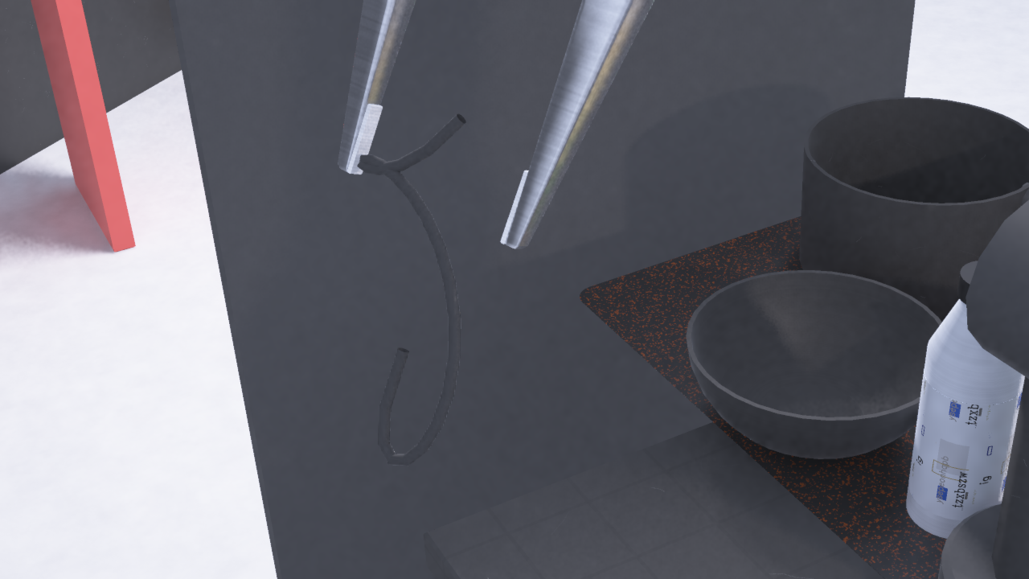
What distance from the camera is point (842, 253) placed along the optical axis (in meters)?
1.000

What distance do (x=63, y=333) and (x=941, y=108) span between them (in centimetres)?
205.2

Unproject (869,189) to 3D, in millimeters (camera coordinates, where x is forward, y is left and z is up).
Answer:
(1121, -282, 80)

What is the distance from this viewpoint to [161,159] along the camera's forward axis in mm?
3336

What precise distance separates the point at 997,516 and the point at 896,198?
1.333 ft

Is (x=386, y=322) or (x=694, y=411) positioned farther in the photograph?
(x=694, y=411)

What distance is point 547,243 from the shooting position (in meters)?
1.235

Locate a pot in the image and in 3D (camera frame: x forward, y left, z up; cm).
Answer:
[914,169], at (111.1, -31.5, 9.5)

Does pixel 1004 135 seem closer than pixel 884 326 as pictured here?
No

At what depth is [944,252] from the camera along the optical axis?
37.93 inches

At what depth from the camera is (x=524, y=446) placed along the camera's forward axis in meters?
1.339

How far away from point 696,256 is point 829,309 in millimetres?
160

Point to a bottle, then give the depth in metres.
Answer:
(961,425), 0.767 metres

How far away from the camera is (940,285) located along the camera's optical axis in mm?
979

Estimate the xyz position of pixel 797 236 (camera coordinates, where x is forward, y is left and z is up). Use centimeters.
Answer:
(110.1, -22.1, 4.1)

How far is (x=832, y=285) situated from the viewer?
37.02 inches

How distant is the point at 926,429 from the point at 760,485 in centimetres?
11.4

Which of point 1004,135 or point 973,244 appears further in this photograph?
point 1004,135

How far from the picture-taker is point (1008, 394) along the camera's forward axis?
0.756 meters
